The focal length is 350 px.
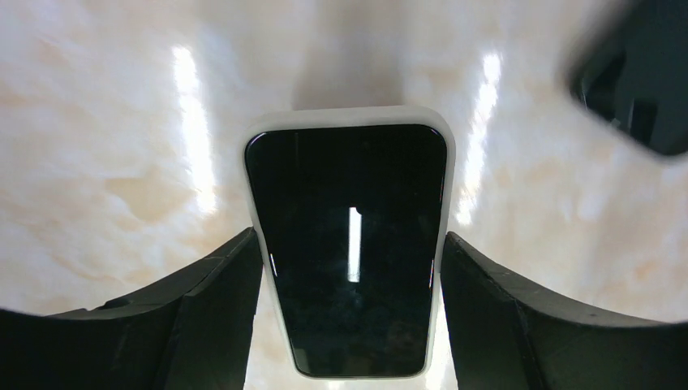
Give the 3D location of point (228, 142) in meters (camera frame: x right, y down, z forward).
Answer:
(-0.054, -0.023, 0.157)

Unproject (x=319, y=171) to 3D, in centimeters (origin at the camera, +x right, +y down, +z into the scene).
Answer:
(-1.0, -0.8, 12.0)

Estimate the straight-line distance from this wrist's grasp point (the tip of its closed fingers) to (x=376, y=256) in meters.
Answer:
0.01

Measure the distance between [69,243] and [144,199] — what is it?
0.05 metres

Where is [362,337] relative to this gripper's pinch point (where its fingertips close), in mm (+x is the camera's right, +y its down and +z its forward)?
(6, 48, 17)

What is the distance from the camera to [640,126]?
146 millimetres

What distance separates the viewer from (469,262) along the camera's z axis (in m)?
0.11

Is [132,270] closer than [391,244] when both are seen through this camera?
No

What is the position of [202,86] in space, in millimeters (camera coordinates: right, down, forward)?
(-62, -45, 146)

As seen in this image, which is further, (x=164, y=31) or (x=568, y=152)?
(x=568, y=152)

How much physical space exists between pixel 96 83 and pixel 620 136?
0.750 ft

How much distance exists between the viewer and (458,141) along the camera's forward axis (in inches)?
6.16

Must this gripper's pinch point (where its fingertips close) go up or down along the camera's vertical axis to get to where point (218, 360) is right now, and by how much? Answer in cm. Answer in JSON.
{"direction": "down", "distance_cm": 2.6}

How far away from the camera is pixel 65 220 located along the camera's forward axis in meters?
0.17

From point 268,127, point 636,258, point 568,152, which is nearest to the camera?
point 268,127

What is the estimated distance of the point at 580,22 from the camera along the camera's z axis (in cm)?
13.6

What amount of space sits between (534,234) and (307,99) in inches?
5.13

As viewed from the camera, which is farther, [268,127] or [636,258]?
[636,258]

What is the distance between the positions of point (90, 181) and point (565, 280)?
248mm

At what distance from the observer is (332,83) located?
146mm

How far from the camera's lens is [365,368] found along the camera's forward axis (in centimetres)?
18.0

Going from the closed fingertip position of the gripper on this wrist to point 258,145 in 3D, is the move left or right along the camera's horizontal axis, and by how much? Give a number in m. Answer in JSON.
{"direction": "left", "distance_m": 0.030}

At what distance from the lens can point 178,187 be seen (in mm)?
166

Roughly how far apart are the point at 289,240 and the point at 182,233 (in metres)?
0.07

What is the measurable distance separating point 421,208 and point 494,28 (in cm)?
7.7

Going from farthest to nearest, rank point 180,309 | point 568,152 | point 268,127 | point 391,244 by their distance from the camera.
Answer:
point 568,152 > point 391,244 > point 268,127 > point 180,309

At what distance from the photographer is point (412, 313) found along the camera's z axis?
15.7cm
